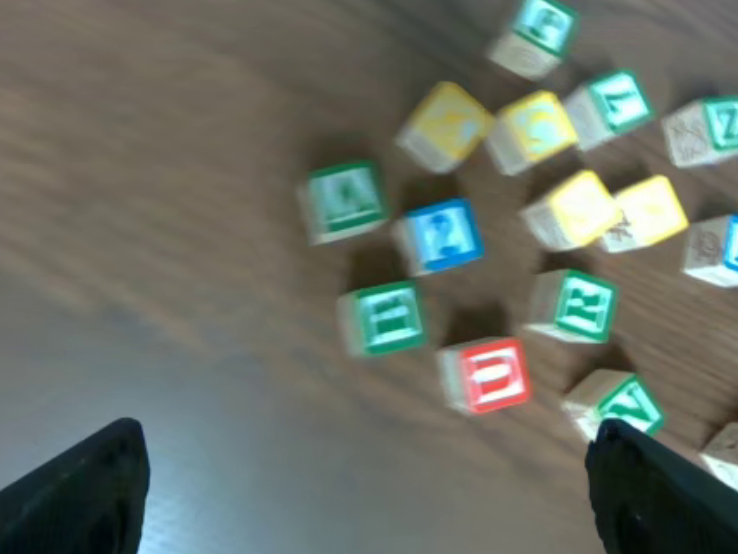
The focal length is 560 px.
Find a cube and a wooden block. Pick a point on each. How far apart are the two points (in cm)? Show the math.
Cube: pixel (730, 242), depth ≈ 29.4 cm
Wooden block: pixel (485, 373), depth ≈ 26.0 cm
Gap across the image ≈ 15.0 cm
Depth gap = 29.4 − 26.0 = 3.4 cm
Distance = √(gap across the image² + depth gap²) = √(15.0² + 3.4²) = 15.4 cm
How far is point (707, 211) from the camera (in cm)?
32.8
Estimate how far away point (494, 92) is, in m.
0.31
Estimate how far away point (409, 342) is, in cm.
25.6
